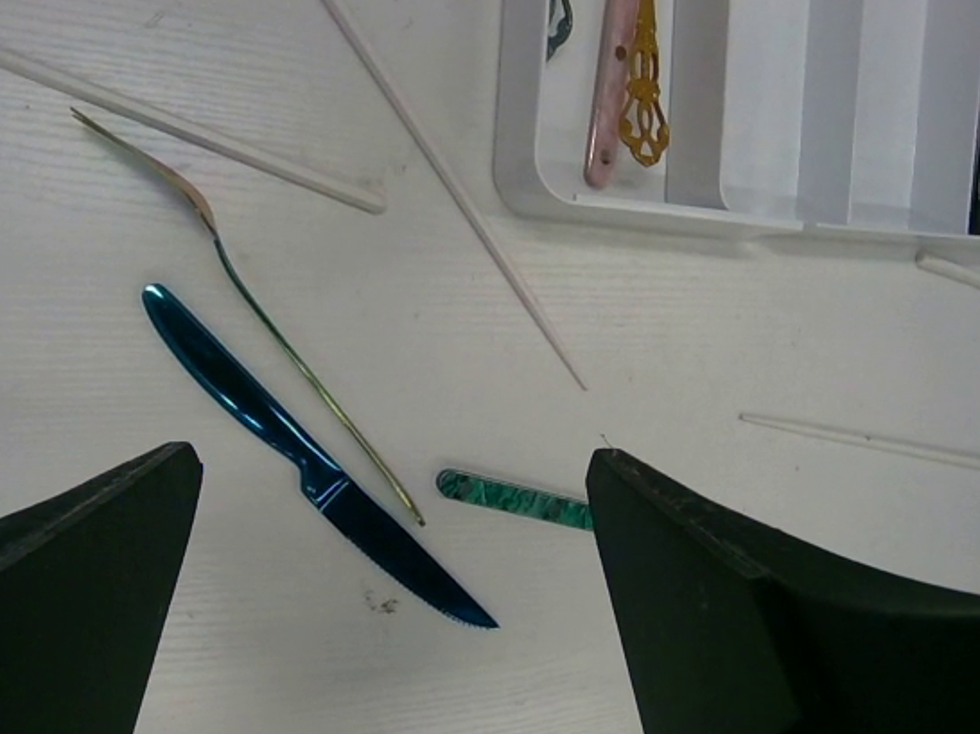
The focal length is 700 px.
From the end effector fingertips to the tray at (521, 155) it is eighteen centimetres.
